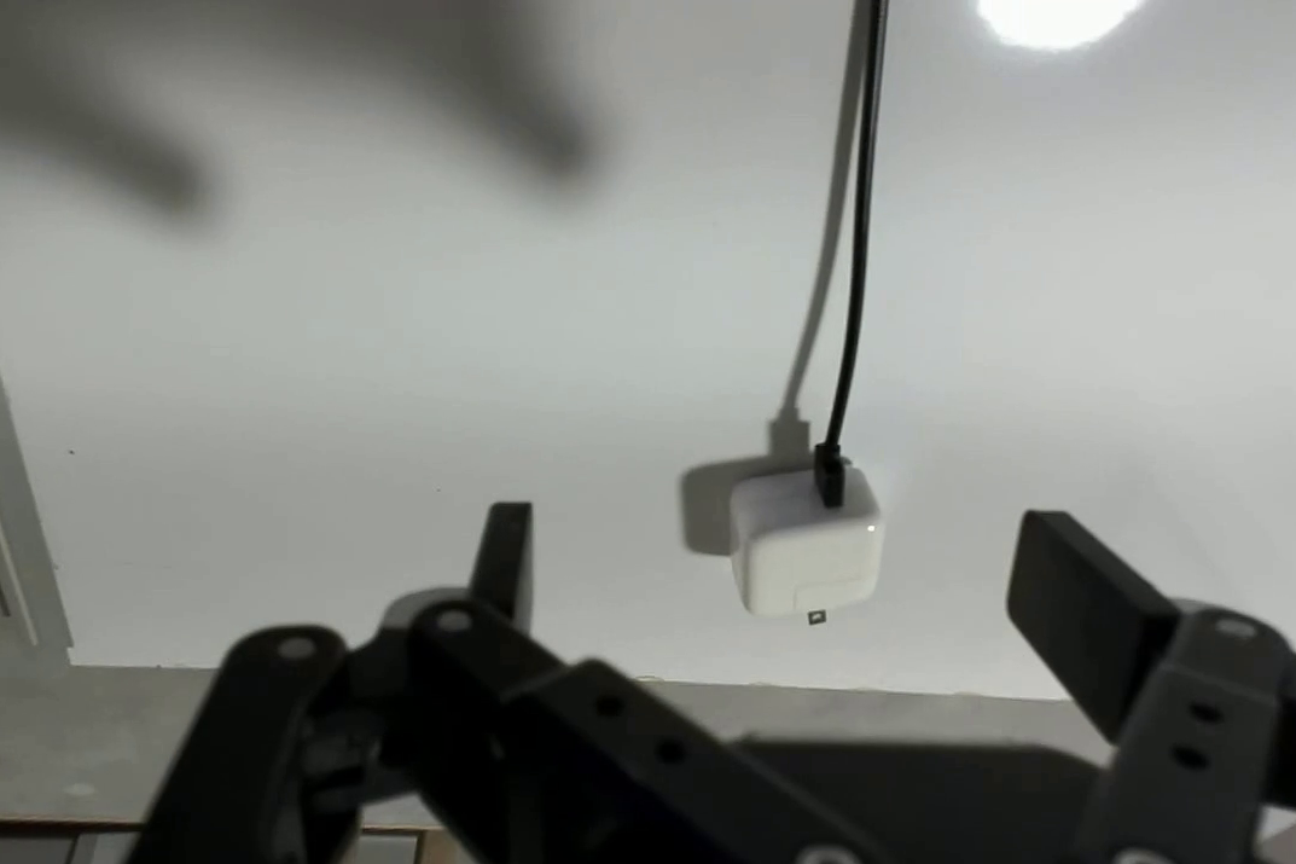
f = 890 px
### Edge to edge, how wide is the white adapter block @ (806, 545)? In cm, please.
The white adapter block @ (806, 545): about 4.7 cm.

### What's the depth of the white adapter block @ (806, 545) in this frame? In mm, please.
I'd say 282 mm.

